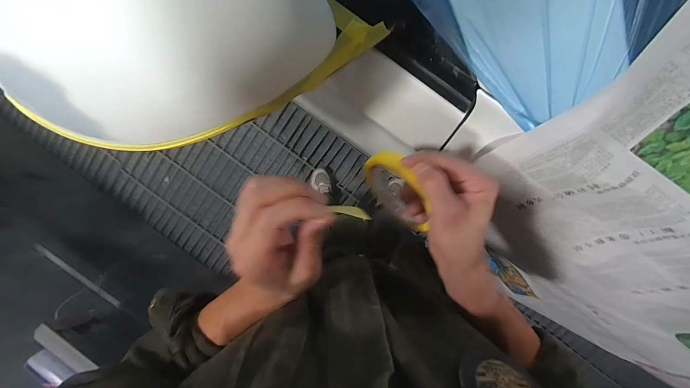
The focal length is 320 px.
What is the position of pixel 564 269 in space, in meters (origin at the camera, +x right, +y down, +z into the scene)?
(0.285, 0.098, 0.412)

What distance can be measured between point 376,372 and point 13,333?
0.96m

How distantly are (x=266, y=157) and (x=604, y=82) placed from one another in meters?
1.35

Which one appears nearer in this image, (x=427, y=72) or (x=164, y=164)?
(x=427, y=72)

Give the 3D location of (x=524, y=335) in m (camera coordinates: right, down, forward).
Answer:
(0.186, 0.146, 0.330)

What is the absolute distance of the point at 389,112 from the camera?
36.7 cm

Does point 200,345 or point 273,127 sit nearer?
point 200,345

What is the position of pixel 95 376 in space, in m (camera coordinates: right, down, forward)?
(-0.244, 0.179, 0.311)

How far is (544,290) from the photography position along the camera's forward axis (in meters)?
0.51

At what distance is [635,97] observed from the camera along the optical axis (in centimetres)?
24.0

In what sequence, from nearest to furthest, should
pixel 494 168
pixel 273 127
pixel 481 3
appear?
1. pixel 481 3
2. pixel 494 168
3. pixel 273 127

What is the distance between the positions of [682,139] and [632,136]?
0.112 ft

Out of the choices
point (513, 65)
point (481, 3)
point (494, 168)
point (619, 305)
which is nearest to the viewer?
point (481, 3)

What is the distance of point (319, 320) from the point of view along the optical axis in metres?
0.30

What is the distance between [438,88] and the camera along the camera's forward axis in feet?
1.02

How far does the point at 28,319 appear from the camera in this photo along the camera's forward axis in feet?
2.55

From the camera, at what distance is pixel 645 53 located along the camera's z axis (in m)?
0.22

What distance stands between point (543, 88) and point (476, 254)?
14.8 cm

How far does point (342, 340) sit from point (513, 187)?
241mm

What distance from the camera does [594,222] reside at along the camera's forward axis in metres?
0.34

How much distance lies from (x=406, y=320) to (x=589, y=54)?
10.64 inches

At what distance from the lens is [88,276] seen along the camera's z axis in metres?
1.09

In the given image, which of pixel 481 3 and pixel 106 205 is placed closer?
pixel 481 3
